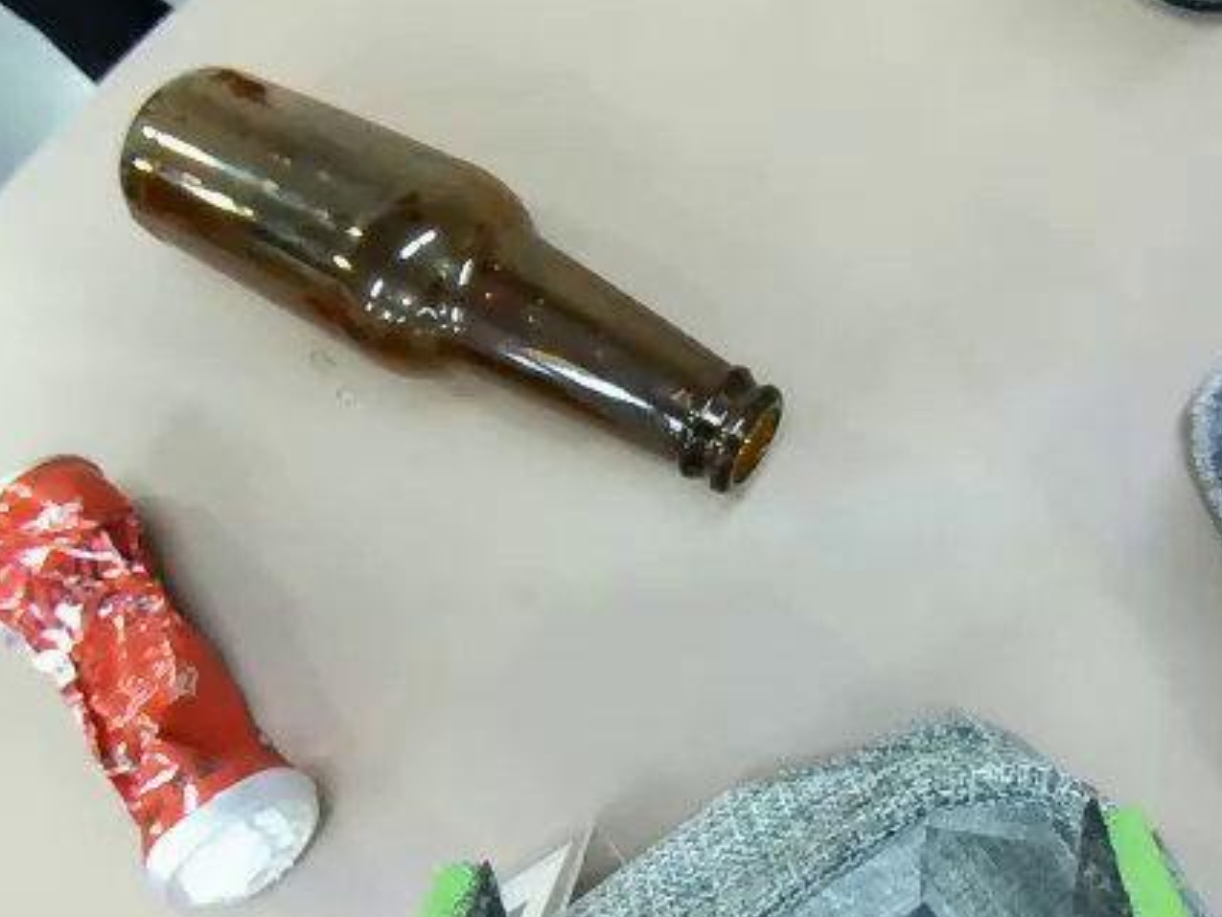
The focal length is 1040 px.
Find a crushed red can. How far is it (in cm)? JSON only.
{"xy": [130, 679], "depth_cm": 24.5}
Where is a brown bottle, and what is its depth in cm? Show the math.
Location: (432, 268)
Opposite edges: (415, 367), (495, 179)
Size in the image = √((495 − 415)² + (367 − 179)²) = 204 px
Actual size ≈ 4.7 cm
Distance = focal length × actual size / size in the image = 1040 × 4.7 / 204 = 24.0 cm
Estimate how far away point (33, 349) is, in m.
0.310
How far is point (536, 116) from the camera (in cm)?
26.6
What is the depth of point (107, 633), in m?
0.249
